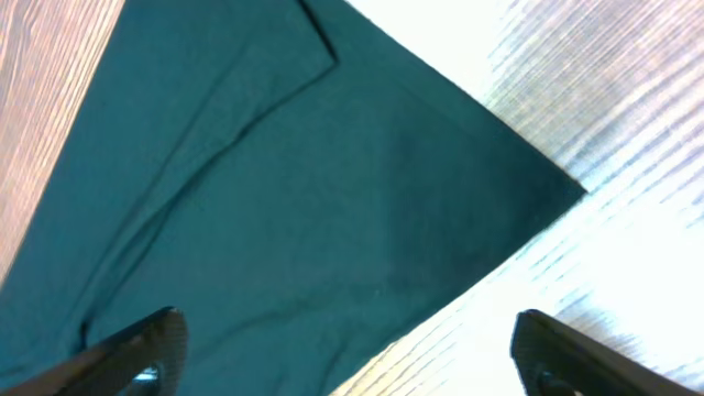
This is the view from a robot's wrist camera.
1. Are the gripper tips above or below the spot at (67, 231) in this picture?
Below
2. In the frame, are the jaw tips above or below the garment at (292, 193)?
Below
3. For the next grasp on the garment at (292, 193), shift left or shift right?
Left
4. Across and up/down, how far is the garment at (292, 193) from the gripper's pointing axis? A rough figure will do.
Left by 4cm; down by 4cm
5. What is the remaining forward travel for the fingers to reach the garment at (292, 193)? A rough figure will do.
Roughly 18cm
